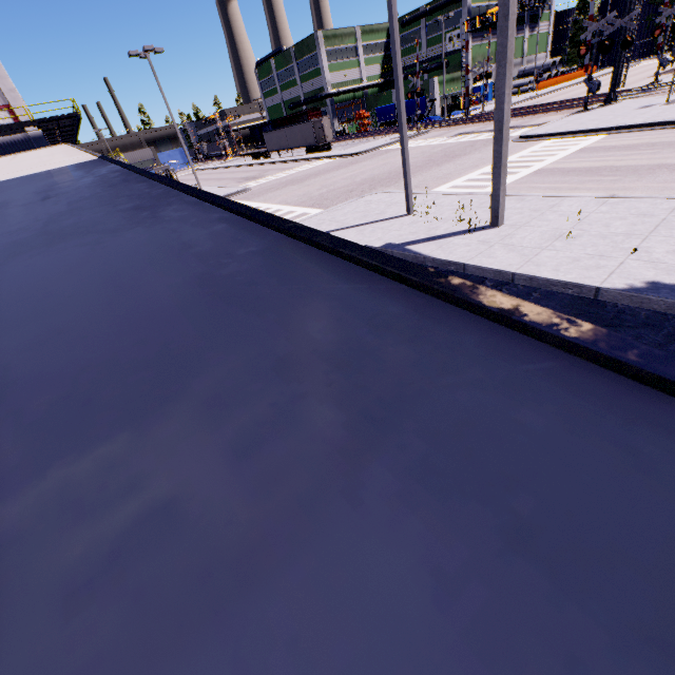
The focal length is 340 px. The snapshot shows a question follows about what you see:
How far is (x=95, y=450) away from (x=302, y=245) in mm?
739

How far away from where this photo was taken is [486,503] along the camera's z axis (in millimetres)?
367

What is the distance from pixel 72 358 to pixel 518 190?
1463 cm

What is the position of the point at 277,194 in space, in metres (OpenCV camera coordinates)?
(-4.07, -9.75, 23.03)

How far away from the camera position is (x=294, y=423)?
494mm

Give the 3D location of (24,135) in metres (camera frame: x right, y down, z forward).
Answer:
(-25.76, -16.63, 27.80)

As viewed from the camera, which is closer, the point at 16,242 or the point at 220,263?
the point at 220,263

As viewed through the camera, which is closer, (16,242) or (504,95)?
(16,242)

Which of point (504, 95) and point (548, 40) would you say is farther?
point (548, 40)

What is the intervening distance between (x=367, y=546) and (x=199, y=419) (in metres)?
0.32

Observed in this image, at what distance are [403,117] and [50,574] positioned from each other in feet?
39.8

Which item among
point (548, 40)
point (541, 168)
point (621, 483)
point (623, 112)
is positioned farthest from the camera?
point (548, 40)

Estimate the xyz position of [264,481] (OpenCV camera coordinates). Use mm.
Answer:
(-93, 183, 428)

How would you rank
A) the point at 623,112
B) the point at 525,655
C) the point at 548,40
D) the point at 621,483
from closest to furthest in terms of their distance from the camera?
the point at 525,655
the point at 621,483
the point at 623,112
the point at 548,40

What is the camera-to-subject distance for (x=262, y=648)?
0.30 m

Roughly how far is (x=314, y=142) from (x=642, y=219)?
1660 inches

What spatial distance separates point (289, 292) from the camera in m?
0.81

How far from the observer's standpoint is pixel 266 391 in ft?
1.82

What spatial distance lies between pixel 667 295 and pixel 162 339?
7.11 m

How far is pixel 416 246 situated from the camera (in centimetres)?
911

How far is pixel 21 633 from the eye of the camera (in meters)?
0.34

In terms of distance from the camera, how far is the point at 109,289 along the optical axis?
3.25 ft

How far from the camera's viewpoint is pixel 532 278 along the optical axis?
21.7ft
